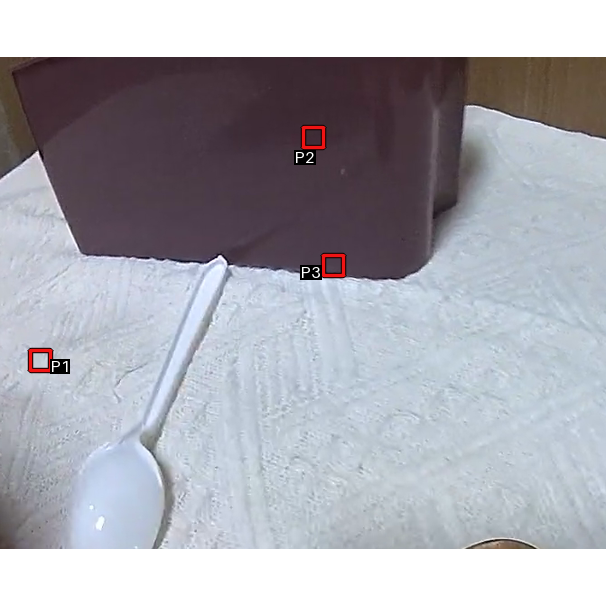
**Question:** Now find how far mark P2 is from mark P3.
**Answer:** 5.1 cm

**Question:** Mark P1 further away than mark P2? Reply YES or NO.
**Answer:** YES

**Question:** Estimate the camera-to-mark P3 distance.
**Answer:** 20.6 cm

